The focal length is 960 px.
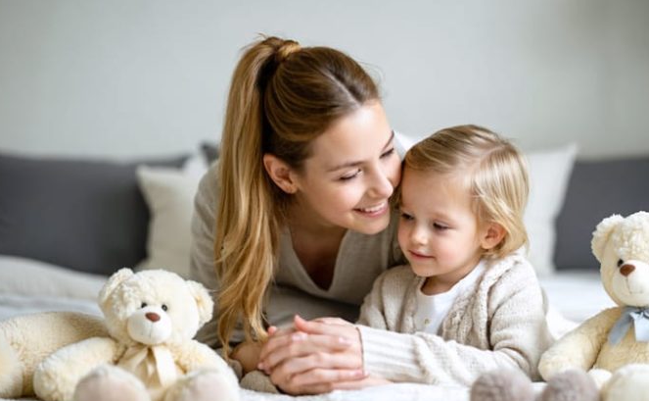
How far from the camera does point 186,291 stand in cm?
152

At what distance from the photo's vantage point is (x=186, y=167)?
3.28 metres

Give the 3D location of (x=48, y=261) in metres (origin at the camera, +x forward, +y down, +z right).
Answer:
(3.11, 0.19, -0.89)

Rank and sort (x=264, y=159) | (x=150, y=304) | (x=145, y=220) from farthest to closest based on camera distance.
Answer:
(x=145, y=220), (x=264, y=159), (x=150, y=304)

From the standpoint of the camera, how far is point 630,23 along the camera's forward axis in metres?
3.40

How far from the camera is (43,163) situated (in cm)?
325

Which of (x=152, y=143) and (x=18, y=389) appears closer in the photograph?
(x=18, y=389)

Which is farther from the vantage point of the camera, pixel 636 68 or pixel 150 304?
pixel 636 68

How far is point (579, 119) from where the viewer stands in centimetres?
344

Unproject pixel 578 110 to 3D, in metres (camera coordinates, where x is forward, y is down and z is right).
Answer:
(3.44, -0.32, 0.91)

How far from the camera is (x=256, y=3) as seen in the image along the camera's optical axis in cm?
352

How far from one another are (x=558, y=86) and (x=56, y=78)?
1.83 metres

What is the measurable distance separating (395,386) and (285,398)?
0.57ft

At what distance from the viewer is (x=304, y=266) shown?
6.59 ft

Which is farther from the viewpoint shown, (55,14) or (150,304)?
(55,14)

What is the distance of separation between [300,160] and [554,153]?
1586 millimetres

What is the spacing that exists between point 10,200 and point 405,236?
6.12 feet

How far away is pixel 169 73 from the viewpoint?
3.55m

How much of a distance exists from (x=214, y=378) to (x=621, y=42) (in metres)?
2.56

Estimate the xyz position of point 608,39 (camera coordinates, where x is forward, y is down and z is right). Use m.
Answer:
(3.41, -0.57, 1.01)

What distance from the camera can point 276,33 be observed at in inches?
137

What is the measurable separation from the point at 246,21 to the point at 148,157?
61 centimetres

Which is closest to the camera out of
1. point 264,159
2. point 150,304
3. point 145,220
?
point 150,304
